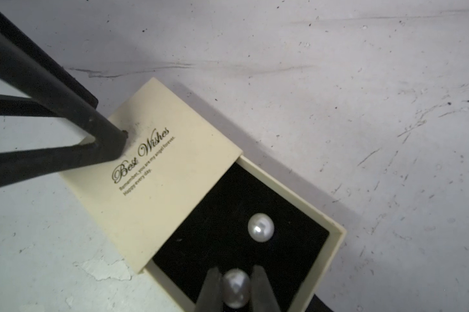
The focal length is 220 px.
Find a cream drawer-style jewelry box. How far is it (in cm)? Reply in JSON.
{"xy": [172, 200], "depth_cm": 12.5}
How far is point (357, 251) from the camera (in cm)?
13.4
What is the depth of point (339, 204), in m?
0.144
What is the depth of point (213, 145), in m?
0.133
